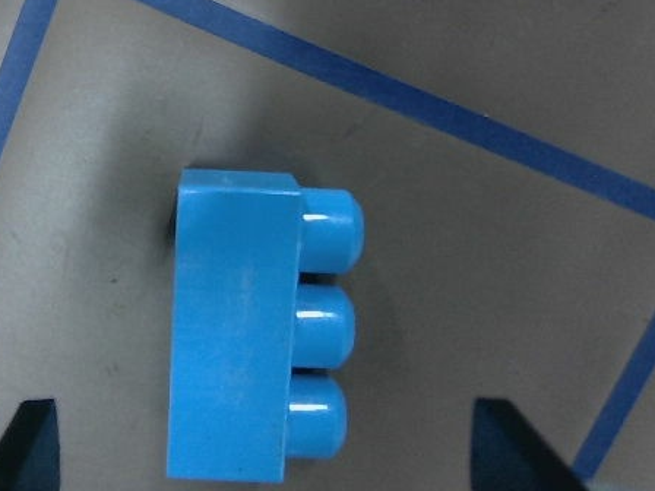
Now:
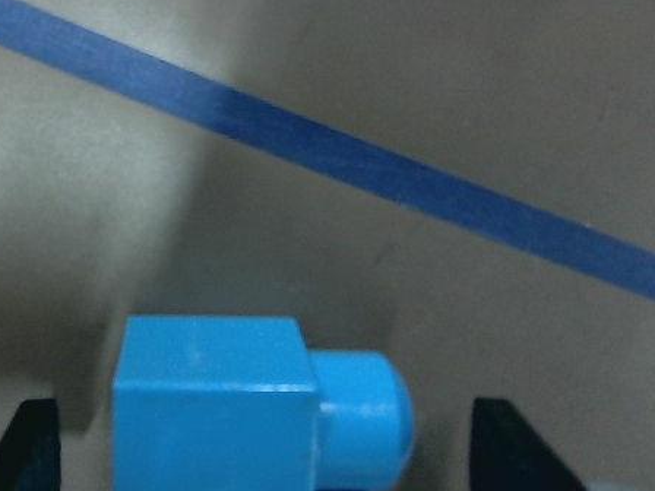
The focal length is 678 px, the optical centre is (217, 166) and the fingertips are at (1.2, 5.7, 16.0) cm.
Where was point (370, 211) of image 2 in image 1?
[342, 102]
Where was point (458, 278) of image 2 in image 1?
[398, 149]
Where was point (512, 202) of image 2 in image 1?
[435, 98]
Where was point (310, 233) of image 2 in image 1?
[303, 116]
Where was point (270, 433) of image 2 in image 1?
[271, 221]
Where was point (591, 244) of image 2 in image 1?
[488, 128]
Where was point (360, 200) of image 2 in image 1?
[336, 95]
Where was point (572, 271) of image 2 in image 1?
[475, 146]
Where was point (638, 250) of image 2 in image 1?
[520, 134]
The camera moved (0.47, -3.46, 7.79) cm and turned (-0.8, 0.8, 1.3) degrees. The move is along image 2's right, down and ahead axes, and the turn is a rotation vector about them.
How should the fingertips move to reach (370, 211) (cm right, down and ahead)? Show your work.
Same point in image 1: (342, 102)
Lens distortion: small
Without the rotation = (342, 102) rotated by (0.8, -0.8, -1.3) degrees = (331, 90)
Disparity in y = 90 - 211 = -121 px
Pixels from centre = 90 - 166 = -76 px
Depth = (focal length * move down - pixels from centre * move ahead) / disparity = (678 * (-3.46) - (-76) * 7.79) / (-121) = (-2345.88 - (-592.04)) / (-121) = -1753.84 / (-121) = 14.5 cm
Right of the camera = (x - centre x) * depth / focal length = (370 - 217) * 14.5 / 678 = 3.3 cm
Down from the camera = (y - centre y) * depth / focal length = (211 - 166) * 14.5 / 678 = 1.0 cm
From the fingertips = (right, down, depth) - fingertips = (3.3, 1.0, 14.5) - (1.2, 5.7, 16.0) = (2.1, -4.7, -1.5) cm
Between the fingers? no
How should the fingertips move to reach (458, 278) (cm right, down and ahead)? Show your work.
Same point in image 1: (398, 149)
Lens distortion: small
Without the rotation = (398, 149) rotated by (0.8, -0.8, -1.3) degrees = (387, 136)
Disparity in y = 136 - 278 = -142 px
Pixels from centre = 136 - 166 = -30 px
Depth = (focal length * move down - pixels from centre * move ahead) / disparity = (678 * (-3.46) - (-30) * 7.79) / (-142) = (-2345.88 - (-233.7)) / (-142) = -2112.18 / (-142) = 14.9 cm
Right of the camera = (x - centre x) * depth / focal length = (458 - 217) * 14.9 / 678 = 5.3 cm
Down from the camera = (y - centre y) * depth / focal length = (278 - 166) * 14.9 / 678 = 2.5 cm
From the fingertips = (right, down, depth) - fingertips = (5.3, 2.5, 14.9) - (1.2, 5.7, 16.0) = (4.1, -3.2, -1.1) cm
Between the fingers? no
